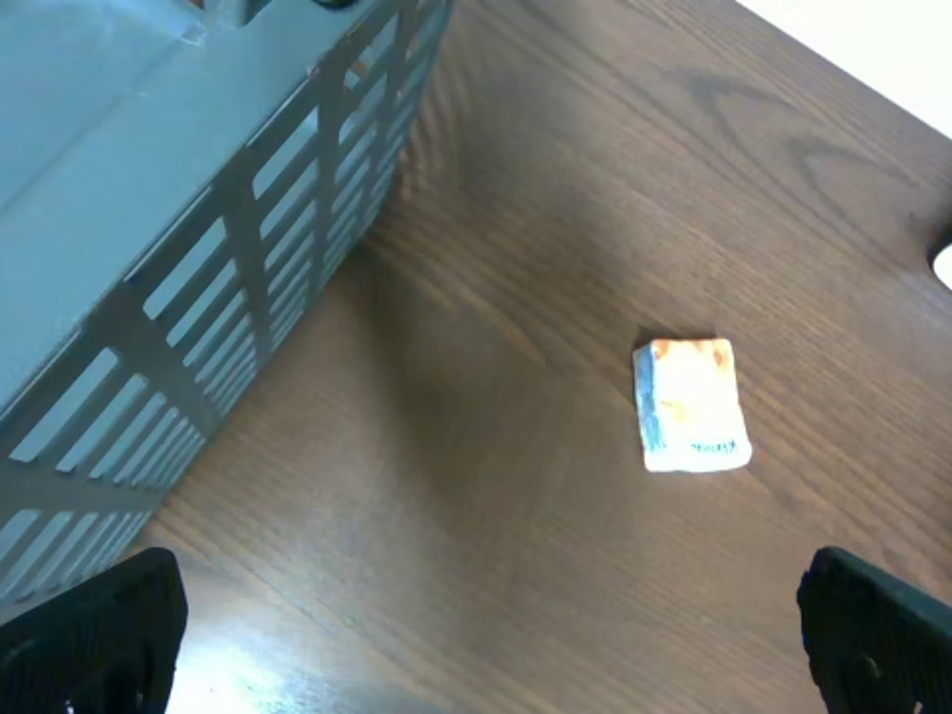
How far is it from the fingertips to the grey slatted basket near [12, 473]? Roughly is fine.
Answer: 0.10 m
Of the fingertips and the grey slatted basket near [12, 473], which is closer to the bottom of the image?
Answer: the fingertips
